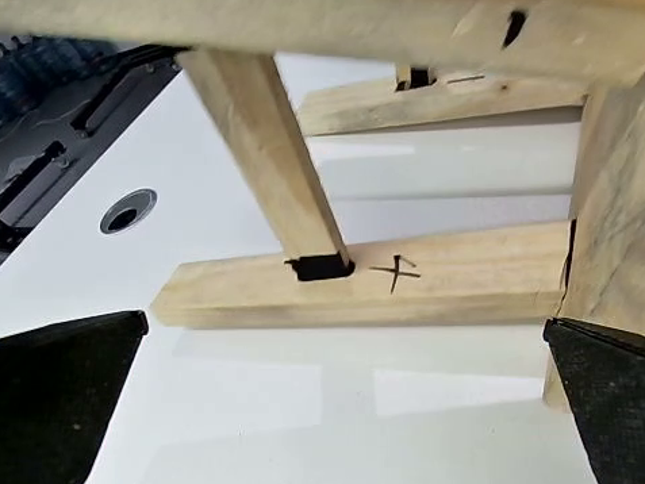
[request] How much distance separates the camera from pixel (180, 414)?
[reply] Around 21.8 cm.
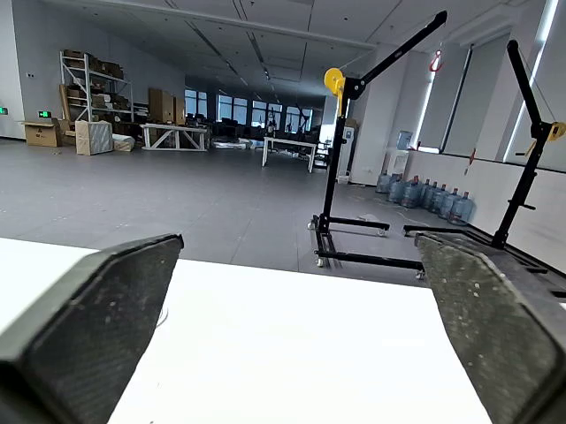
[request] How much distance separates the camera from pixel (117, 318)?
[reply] Around 6.3 cm.
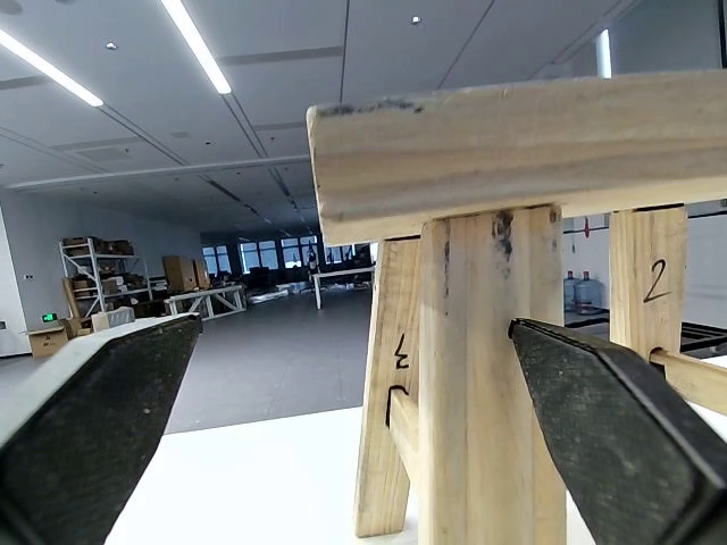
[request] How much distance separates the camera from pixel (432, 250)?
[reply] Around 9.4 cm.
